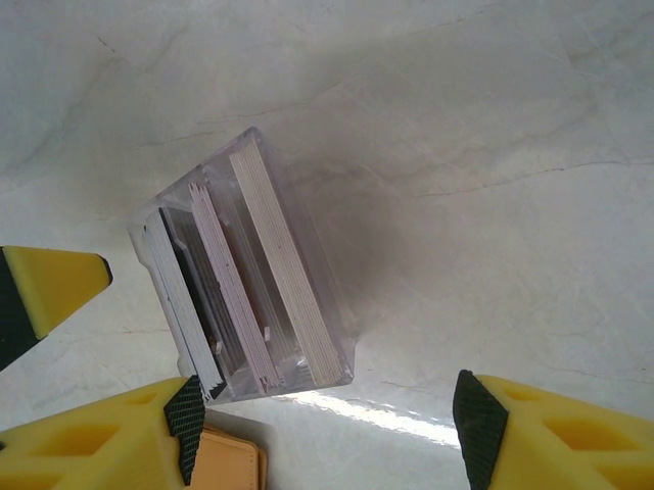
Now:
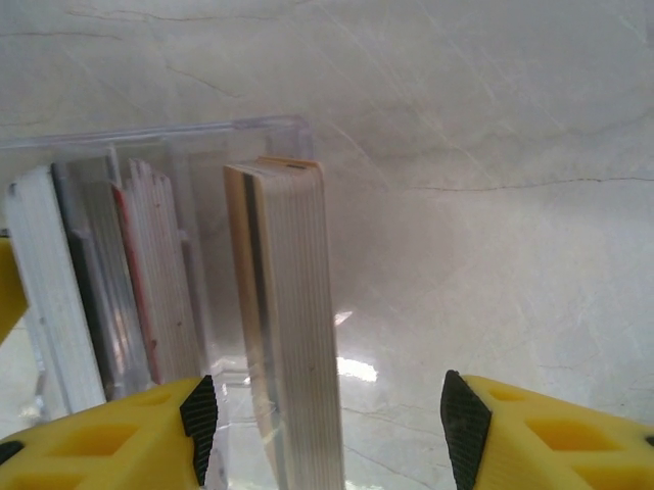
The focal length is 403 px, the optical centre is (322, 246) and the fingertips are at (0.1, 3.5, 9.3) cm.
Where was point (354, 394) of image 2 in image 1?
[397, 370]
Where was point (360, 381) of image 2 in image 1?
[400, 358]
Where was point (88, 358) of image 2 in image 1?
[198, 329]
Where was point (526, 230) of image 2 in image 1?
[511, 216]
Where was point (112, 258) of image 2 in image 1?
[202, 259]
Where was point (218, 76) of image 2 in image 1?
[283, 142]
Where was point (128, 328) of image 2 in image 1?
[219, 308]
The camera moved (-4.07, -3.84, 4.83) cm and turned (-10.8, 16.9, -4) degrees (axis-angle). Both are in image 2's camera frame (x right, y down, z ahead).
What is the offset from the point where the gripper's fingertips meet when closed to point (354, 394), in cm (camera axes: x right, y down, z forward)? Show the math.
Same point in image 1: (397, 370)
Lens distortion: small
With the camera's turn undone = (397, 370) rotated by (10.8, -16.9, 4) degrees = (270, 290)
Parallax in y = 290 - 394 = -104 px
Pixels from centre = 290 - 246 = 44 px
Depth = (focal length · move down - pixels from centre · move ahead) / parallax = (403 · (-3.84) - 44 · 4.83) / (-104) = (-1547.52 - 212.52) / (-104) = -1760.04 / (-104) = 16.9 cm
Right of the camera = (x - centre x) · depth / focal length = (354 - 322) · 16.9 / 403 = 1.3 cm
Down from the camera = (y - centre y) · depth / focal length = (394 - 246) · 16.9 / 403 = 6.2 cm
Offset = (right, down, depth) - fingertips = (1.3, 6.2, 16.9) - (0.1, 3.5, 9.3) = (1.2, 2.7, 7.6) cm
Between the fingers? no
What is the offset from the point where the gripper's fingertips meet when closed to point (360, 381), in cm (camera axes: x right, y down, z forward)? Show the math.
Same point in image 1: (400, 358)
Lens distortion: small
With the camera's turn undone = (400, 358) rotated by (10.8, -16.9, 4) degrees = (274, 279)
Parallax in y = 279 - 381 = -102 px
Pixels from centre = 279 - 246 = 33 px
Depth = (focal length · move down - pixels from centre · move ahead) / parallax = (403 · (-3.84) - 33 · 4.83) / (-102) = (-1547.52 - 159.39) / (-102) = -1706.91 / (-102) = 16.7 cm
Right of the camera = (x - centre x) · depth / focal length = (360 - 322) · 16.7 / 403 = 1.6 cm
Down from the camera = (y - centre y) · depth / focal length = (381 - 246) · 16.7 / 403 = 5.6 cm
Offset = (right, down, depth) - fingertips = (1.6, 5.6, 16.7) - (0.1, 3.5, 9.3) = (1.5, 2.1, 7.4) cm
Between the fingers? no
